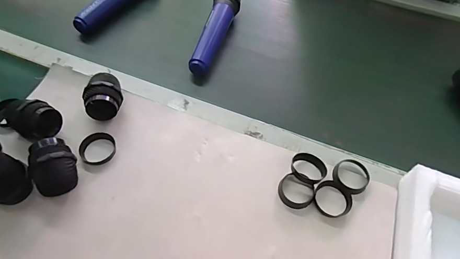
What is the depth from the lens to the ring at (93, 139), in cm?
40.0
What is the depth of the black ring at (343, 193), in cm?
37.1
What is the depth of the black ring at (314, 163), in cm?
38.9
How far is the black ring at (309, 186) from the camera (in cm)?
37.4
